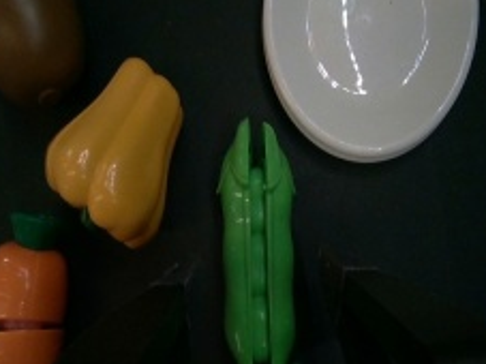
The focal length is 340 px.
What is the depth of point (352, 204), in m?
0.181
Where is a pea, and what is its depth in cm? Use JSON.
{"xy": [255, 264], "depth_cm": 15.6}
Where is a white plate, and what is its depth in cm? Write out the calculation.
Position in the image: (377, 50)
Opposite edges: (266, 57), (472, 57)
Apparent size = 472 - 266 = 206 px
Actual size ≈ 10.6 cm
Depth = focal length * actual size / apparent size = 340 * 10.6 / 206 = 17.5 cm
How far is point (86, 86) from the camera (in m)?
0.188
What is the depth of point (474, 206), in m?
0.178
